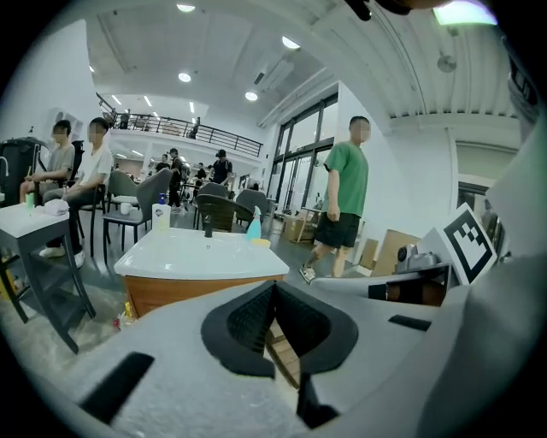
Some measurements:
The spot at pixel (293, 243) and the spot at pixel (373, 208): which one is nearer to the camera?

the spot at pixel (373, 208)

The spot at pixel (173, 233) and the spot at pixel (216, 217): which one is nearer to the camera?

the spot at pixel (173, 233)

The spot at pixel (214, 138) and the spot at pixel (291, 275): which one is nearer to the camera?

the spot at pixel (291, 275)

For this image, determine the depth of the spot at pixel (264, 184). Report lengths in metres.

About 5.81m from the camera.

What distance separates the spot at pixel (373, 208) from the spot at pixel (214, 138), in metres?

6.68m or so.

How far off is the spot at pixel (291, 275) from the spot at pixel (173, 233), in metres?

They're about 1.18m apart.

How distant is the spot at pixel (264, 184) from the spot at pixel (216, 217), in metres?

approx 5.08m

